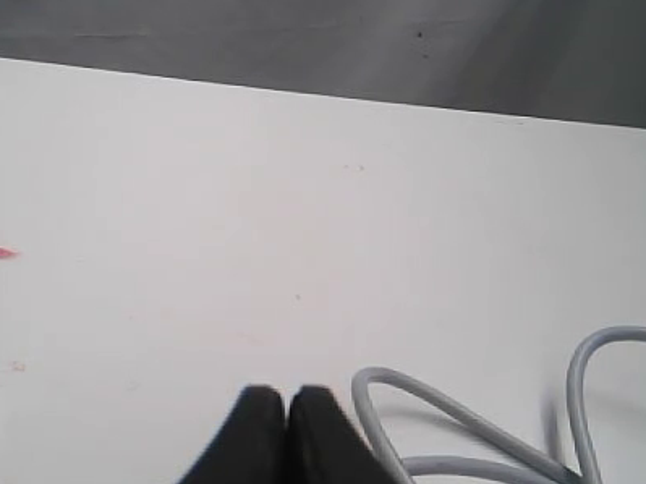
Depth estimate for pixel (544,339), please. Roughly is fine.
43 cm
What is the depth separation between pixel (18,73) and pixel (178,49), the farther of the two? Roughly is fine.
57 cm
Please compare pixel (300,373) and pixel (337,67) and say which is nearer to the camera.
pixel (300,373)
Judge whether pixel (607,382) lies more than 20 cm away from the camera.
yes
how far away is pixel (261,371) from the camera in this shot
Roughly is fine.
39 cm
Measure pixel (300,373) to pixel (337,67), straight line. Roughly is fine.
92 cm
